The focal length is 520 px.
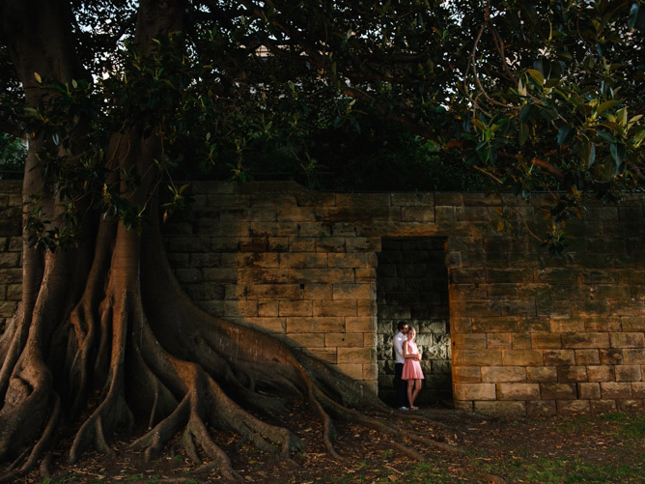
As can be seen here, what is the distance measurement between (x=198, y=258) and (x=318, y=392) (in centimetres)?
251

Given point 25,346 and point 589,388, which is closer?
point 25,346

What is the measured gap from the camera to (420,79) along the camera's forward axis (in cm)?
592

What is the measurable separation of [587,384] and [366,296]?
323cm

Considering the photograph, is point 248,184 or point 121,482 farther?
point 248,184

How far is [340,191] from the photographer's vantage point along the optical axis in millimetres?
7793

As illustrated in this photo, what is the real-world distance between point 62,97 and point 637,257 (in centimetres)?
749

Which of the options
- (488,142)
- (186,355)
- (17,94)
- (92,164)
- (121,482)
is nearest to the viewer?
(488,142)

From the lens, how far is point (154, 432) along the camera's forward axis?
5.15 metres

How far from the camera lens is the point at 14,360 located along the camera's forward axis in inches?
228

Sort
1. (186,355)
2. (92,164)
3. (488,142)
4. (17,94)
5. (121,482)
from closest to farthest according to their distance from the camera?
(488,142) → (121,482) → (92,164) → (186,355) → (17,94)

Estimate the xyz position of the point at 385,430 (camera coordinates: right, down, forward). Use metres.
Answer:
(0.69, 2.04, 5.61)

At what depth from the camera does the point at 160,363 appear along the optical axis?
603 centimetres

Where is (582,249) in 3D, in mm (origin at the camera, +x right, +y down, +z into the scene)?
(3709, 110, 7314)

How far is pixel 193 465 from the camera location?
4.77 m

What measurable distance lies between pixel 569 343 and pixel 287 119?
4857 mm

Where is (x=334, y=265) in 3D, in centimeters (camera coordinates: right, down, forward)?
(17, 32, 722)

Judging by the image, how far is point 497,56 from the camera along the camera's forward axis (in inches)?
280

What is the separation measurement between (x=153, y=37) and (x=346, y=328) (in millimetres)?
4528

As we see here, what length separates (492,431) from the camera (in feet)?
19.8

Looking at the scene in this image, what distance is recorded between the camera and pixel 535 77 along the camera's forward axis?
2.79 m

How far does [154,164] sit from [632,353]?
682cm
